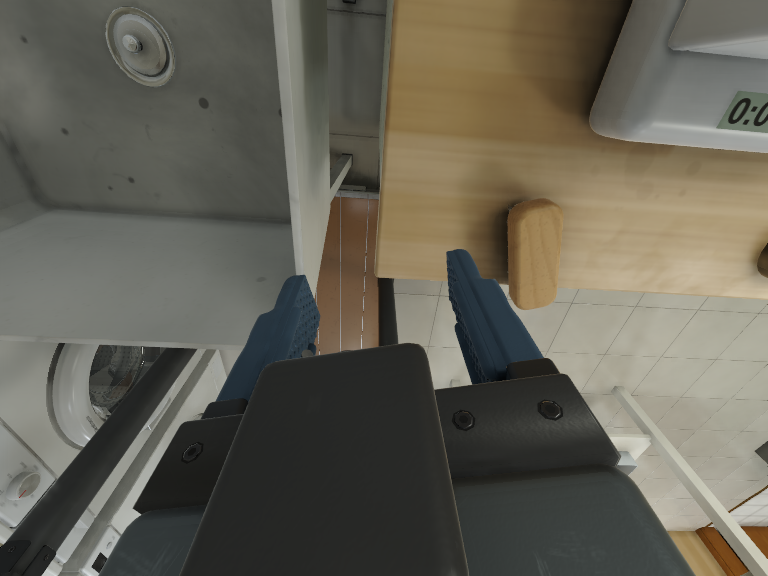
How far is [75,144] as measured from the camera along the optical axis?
1.644 feet

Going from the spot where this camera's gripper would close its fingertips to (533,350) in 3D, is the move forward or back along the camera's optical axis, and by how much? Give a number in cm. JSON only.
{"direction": "back", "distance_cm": 7.0}

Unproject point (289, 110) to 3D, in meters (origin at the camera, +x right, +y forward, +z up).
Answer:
(-0.066, 0.213, 0.124)

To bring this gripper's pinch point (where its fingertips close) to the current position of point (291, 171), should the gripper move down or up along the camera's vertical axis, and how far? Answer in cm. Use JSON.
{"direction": "up", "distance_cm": 8.8}

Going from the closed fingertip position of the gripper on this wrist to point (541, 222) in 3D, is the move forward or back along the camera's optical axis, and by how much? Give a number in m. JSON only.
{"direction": "forward", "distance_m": 0.067}

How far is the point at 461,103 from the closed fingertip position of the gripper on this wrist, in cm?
14.9

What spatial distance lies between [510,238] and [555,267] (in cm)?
4.4

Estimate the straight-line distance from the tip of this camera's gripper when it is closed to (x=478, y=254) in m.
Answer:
0.150

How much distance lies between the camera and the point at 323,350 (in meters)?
1.317

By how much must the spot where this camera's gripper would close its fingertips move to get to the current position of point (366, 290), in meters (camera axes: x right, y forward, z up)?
(-0.064, 0.996, -0.011)

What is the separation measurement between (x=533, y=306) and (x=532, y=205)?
0.090 meters

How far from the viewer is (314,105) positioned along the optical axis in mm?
326

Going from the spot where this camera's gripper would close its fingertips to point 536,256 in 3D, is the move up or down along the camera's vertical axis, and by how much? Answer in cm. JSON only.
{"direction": "up", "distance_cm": 2.4}

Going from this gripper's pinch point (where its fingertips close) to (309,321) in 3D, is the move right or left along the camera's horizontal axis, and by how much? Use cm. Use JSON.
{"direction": "left", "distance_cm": 3.3}

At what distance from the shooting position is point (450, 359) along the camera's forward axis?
1559mm

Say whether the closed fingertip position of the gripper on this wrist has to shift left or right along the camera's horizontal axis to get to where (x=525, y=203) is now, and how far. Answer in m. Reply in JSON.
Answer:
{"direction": "right", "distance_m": 0.109}

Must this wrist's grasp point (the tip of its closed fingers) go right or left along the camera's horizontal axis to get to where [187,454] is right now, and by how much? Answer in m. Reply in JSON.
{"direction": "left", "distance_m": 0.042}

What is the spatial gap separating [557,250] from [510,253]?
34mm

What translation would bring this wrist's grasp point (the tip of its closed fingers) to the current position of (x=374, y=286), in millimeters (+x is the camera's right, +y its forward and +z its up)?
(-33, 987, 4)

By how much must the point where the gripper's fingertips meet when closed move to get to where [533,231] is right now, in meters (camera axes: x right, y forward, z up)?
(0.114, 0.071, 0.041)
